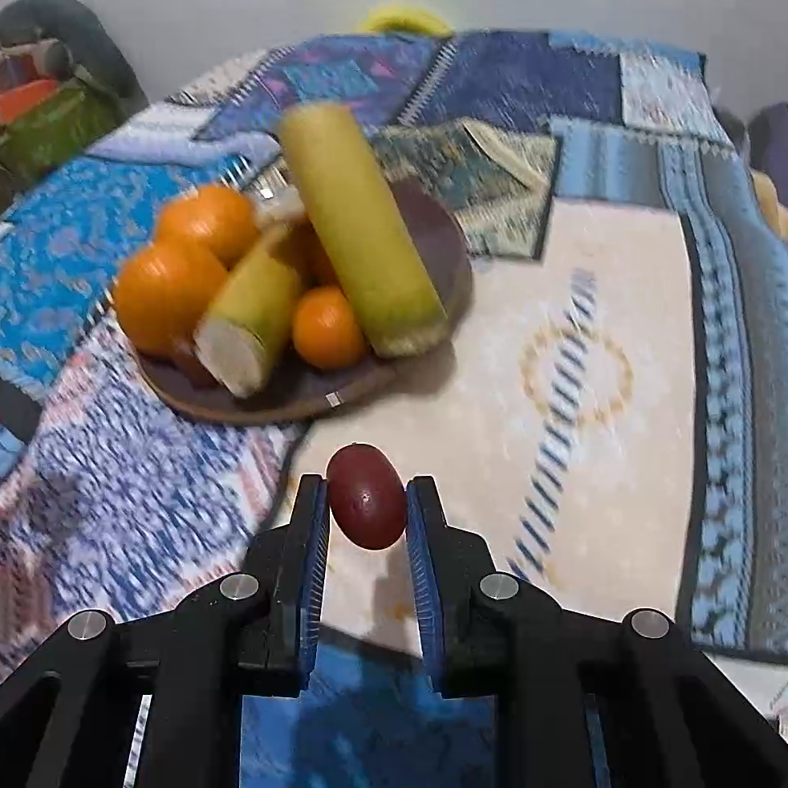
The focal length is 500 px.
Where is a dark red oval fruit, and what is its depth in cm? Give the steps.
Location: (366, 496)
Edge pixels: (351, 444), (383, 550)
Size in the image = sqrt((383 - 351)^2 + (550 - 444)^2) = 111 px
Physical size ≈ 2.8 cm
Distance = focal length * physical size / size in the image = 500 * 2.8 / 111 = 12.6 cm
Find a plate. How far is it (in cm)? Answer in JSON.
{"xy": [440, 243], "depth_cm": 26.0}
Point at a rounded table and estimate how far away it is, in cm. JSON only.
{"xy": [761, 339], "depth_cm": 20.1}
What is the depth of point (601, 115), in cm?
37.0
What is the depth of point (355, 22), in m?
1.106
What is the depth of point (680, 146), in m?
0.334
